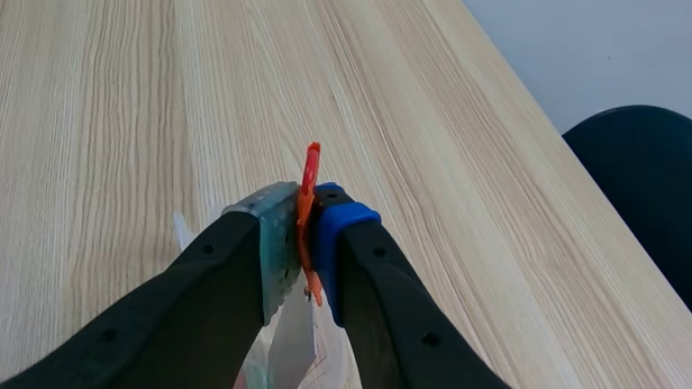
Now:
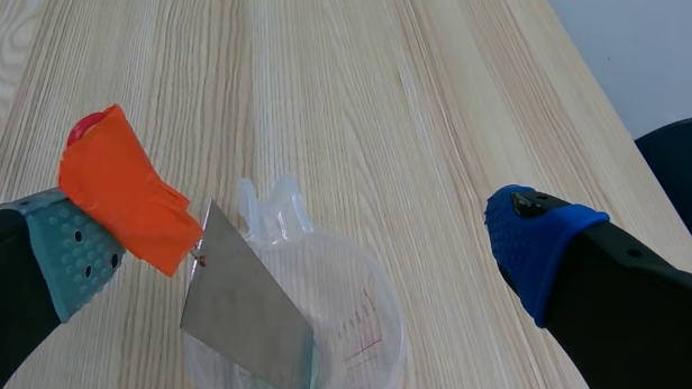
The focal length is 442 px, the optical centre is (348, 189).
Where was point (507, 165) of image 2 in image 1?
[444, 171]
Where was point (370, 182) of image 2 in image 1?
hidden
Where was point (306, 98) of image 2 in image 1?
[241, 126]
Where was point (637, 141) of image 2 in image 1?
[564, 135]
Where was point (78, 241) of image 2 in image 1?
on the gripper
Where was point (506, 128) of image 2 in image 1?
[440, 136]
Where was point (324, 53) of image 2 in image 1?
[256, 81]
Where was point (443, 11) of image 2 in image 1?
[371, 30]
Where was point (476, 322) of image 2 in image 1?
hidden
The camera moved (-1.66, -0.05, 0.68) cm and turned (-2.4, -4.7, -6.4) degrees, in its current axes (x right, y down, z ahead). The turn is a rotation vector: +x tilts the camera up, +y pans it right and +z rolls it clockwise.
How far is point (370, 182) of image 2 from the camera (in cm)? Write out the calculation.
In image 1: hidden, so can't triangulate
Depth ≈ 33.9 cm
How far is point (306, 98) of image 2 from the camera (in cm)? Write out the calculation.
In image 1: (241, 126)
Lens distortion: small
Corrected for the turn = (241, 126) rotated by (2.4, 4.7, 6.4) degrees = (287, 99)
Parallax in x = 287 - 306 = -19 px
Pixels from centre = 287 - 348 = -61 px
Depth = (focal length × move right - pixels from centre × move ahead) / parallax = (442 × (-1.66) - (-61) × 0.68) / (-19) = (-733.72 - (-41.48)) / (-19) = -692.24 / (-19) = 36.4 cm
